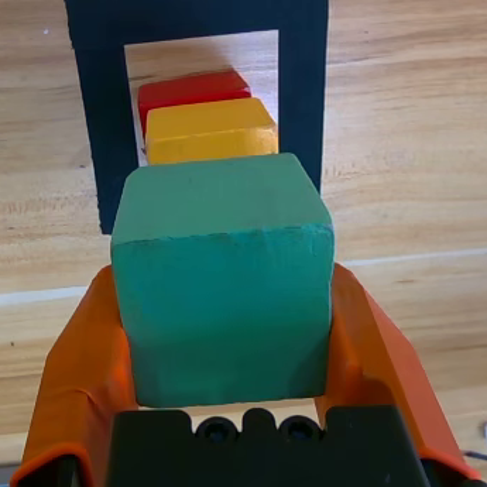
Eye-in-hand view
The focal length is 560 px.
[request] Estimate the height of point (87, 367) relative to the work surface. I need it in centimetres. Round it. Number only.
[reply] 16
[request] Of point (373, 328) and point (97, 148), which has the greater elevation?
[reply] point (373, 328)
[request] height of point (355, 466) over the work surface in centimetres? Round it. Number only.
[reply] 19
